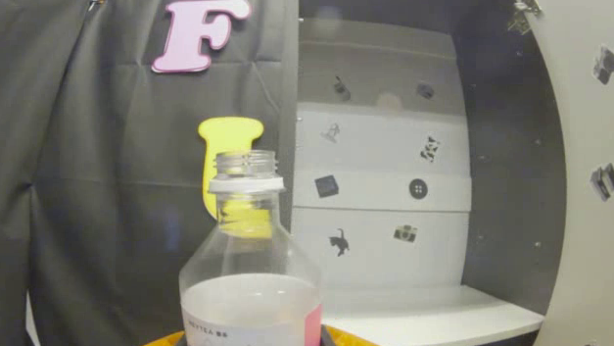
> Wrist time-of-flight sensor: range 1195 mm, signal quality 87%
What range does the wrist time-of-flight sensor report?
The wrist time-of-flight sensor reports a range of 1195 mm.
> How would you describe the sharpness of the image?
Somewhat soft and hazy.
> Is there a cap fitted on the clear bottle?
No, it is uncapped.
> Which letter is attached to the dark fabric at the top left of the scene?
F
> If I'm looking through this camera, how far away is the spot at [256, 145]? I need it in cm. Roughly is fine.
83
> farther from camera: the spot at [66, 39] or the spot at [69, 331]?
spot at [66, 39]
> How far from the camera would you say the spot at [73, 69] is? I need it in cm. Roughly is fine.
81
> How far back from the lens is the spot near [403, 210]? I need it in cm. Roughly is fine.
61
